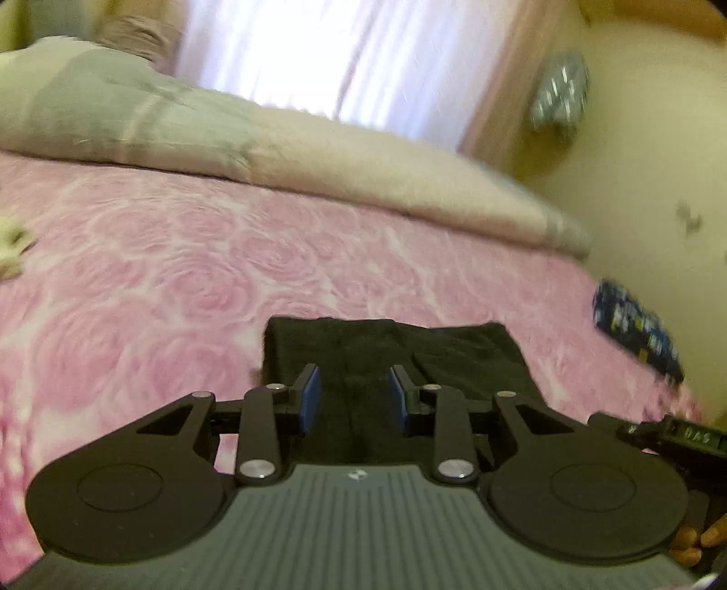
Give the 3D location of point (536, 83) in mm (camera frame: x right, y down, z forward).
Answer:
(1116, -1295, 1622)

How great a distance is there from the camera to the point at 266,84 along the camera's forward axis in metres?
1.467

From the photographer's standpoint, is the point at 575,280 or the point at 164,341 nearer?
the point at 164,341

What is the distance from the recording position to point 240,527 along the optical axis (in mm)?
44

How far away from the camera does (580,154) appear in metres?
1.650

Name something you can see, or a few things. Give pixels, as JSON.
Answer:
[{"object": "black folded garment", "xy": [395, 350]}]

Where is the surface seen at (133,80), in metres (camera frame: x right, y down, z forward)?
(-0.562, -0.527, 0.588)

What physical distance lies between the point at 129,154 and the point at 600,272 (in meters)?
2.189

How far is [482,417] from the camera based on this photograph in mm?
89

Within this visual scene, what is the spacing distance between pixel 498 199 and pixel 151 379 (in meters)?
0.915

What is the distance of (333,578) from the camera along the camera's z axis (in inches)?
1.39

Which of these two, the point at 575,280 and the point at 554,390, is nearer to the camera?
the point at 554,390

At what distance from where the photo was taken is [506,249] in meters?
0.861

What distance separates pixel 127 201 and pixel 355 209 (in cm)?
43.9

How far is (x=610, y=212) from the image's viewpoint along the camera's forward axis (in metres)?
1.524

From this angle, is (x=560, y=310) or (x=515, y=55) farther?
(x=515, y=55)

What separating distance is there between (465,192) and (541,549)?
0.868m

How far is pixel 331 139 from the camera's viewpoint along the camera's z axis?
0.748 meters
